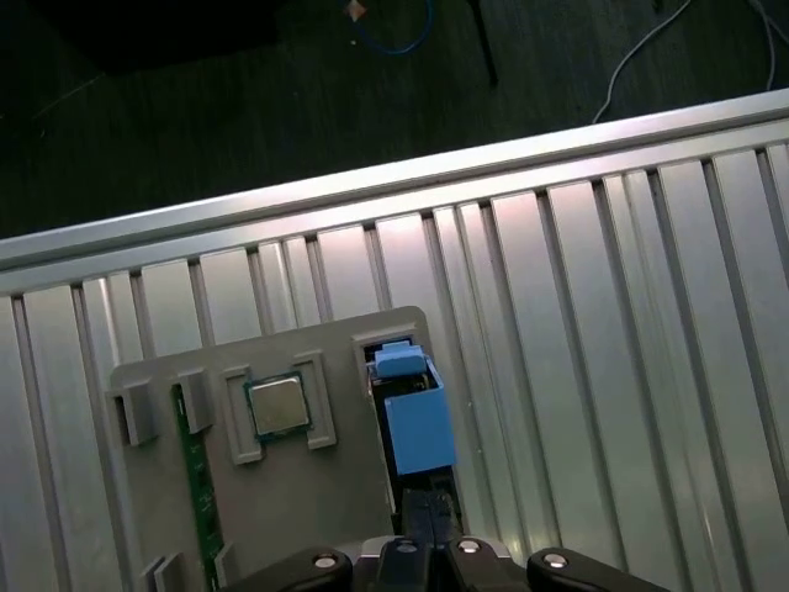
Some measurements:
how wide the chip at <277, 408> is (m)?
0.032 metres
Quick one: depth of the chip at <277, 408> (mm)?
298 millimetres
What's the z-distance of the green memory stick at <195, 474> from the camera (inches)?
11.4 inches
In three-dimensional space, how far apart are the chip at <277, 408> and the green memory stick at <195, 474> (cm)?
6.1 centimetres
